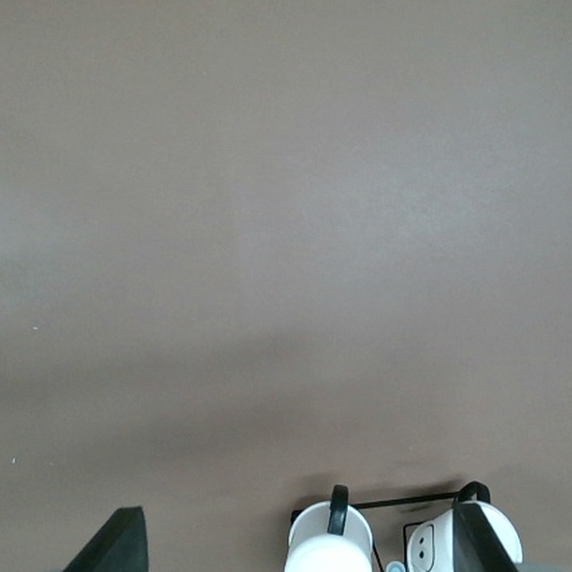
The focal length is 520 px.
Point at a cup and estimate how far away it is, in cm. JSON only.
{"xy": [326, 569], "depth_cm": 50.1}
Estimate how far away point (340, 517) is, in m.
0.53
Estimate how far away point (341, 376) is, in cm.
62.6
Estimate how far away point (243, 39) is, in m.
0.57
